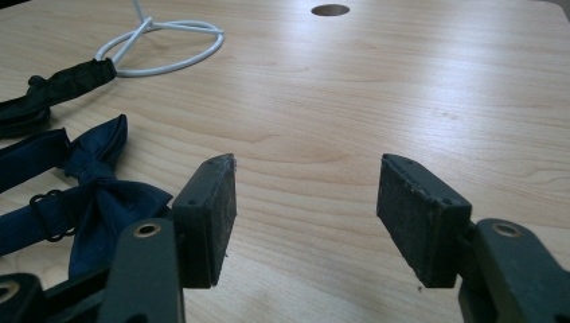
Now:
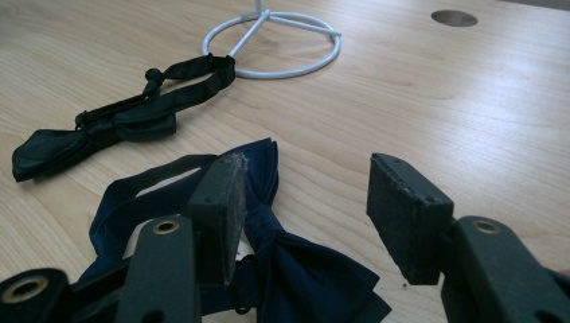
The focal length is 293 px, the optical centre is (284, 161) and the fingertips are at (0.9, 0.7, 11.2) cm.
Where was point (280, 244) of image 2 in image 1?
[101, 187]
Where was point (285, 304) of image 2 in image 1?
[103, 237]
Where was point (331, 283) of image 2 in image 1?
[138, 209]
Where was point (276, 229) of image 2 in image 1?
[99, 176]
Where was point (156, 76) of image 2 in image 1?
[38, 81]
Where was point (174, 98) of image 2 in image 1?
[46, 96]
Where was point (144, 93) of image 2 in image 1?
[25, 96]
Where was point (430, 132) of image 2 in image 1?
[281, 97]
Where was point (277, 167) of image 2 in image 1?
[123, 135]
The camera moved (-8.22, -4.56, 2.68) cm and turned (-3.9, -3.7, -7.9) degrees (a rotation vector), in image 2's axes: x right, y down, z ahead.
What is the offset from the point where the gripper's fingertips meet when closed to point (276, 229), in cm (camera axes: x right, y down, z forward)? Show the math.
In image 1: (99, 176)
Lens distortion: small
Without the rotation = (99, 176) rotated by (3.9, 3.7, 7.9) degrees = (125, 133)
Parallax in x = 125 - 276 = -151 px
Pixels from centre = 125 - 284 = -159 px
Depth = (focal length × move right - pixels from centre × move ahead) / parallax = (293 × (-8.22) - (-159) × 2.68) / (-151) = (-2408.46 - (-426.12)) / (-151) = -1982.34 / (-151) = 13.1 cm
Right of the camera = (x - centre x) × depth / focal length = (276 - 284) × 13.1 / 293 = -0.4 cm
Down from the camera = (y - centre y) × depth / focal length = (229 - 161) × 13.1 / 293 = 3.0 cm
From the fingertips = (right, down, depth) - fingertips = (-0.4, 3.0, 13.1) - (0.9, 0.7, 11.2) = (-1.3, 2.3, 1.9) cm
Would closing now pinch that exact spot? no
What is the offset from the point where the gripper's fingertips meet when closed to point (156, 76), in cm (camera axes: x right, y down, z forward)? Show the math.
In image 1: (38, 81)
Lens distortion: small
Without the rotation = (38, 81) rotated by (3.9, 3.7, 7.9) degrees = (77, 32)
Parallax in x = 77 - 156 = -79 px
Pixels from centre = 77 - 284 = -207 px
Depth = (focal length × move right - pixels from centre × move ahead) / parallax = (293 × (-8.22) - (-207) × 2.68) / (-79) = (-2408.46 - (-554.76)) / (-79) = -1853.7 / (-79) = 23.5 cm
Right of the camera = (x - centre x) × depth / focal length = (156 - 284) × 23.5 / 293 = -10.3 cm
Down from the camera = (y - centre y) × depth / focal length = (76 - 161) × 23.5 / 293 = -6.8 cm
From the fingertips = (right, down, depth) - fingertips = (-10.3, -6.8, 23.5) - (0.9, 0.7, 11.2) = (-11.2, -7.5, 12.3) cm
Would closing now pinch that exact spot? no
